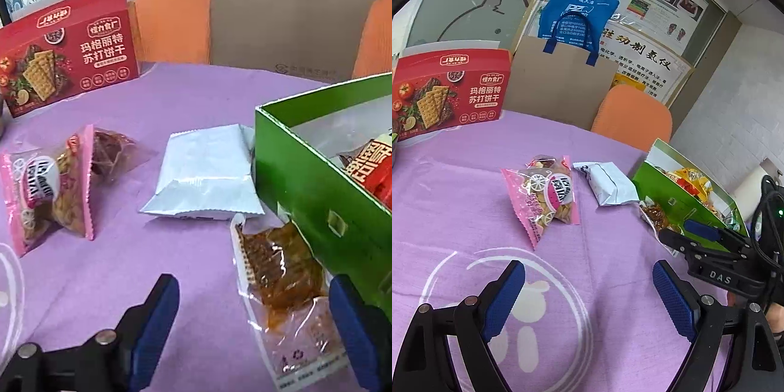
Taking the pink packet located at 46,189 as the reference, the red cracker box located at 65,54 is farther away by 17.1 cm.
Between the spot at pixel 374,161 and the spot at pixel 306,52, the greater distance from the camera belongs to the spot at pixel 306,52.
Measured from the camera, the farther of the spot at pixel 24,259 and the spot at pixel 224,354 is the spot at pixel 24,259.
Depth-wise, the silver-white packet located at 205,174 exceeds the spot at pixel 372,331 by 10.5 cm.
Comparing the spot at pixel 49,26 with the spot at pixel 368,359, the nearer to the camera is the spot at pixel 368,359.
